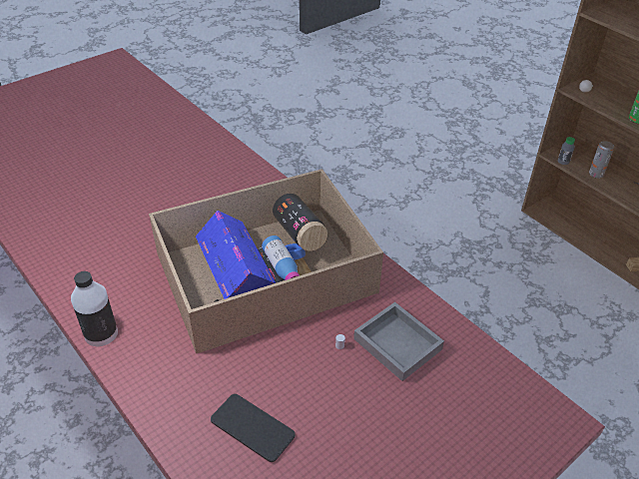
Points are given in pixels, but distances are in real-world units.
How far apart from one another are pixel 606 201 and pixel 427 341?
5.464ft

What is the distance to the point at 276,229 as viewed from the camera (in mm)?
1565

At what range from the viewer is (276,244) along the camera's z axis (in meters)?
1.387

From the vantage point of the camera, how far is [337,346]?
4.302 ft

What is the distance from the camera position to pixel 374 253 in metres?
1.341

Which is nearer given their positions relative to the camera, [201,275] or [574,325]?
[201,275]

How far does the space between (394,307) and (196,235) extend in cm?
47.4

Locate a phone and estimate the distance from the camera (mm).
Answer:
[253,427], 1178 mm

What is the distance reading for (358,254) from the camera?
1458mm

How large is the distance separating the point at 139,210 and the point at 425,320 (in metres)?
0.730

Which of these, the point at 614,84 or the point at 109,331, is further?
the point at 614,84

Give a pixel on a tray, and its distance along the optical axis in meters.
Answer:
[398, 340], 1.329 meters

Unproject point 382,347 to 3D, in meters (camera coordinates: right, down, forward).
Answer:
(0.124, 0.212, 1.316)

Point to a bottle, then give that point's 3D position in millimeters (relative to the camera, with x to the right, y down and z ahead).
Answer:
[93, 310], at (-417, 132, 1247)

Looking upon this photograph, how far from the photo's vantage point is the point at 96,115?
190.9 cm

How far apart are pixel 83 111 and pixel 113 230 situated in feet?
1.761

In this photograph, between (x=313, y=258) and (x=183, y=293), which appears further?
(x=313, y=258)

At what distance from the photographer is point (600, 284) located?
97.06 inches

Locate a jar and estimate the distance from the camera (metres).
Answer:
[300,222], 1.410 metres

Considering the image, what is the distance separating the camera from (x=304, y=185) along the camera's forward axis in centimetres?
154.3

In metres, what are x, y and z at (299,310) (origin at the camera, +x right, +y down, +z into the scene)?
(-0.041, 0.143, 1.351)
